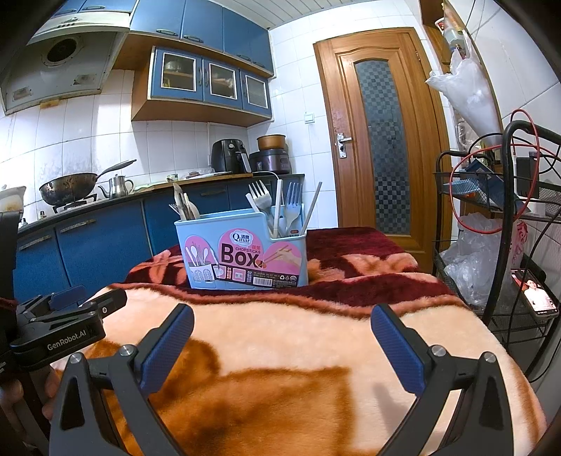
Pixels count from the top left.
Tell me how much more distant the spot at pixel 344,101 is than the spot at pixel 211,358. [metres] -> 1.038 metres
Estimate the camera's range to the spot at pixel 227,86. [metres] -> 1.178 metres
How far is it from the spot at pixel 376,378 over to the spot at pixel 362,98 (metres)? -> 1.566 metres
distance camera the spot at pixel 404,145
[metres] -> 1.135 metres
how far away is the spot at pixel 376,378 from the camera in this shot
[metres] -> 0.123 metres
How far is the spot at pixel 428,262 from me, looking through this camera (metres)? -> 1.249 metres
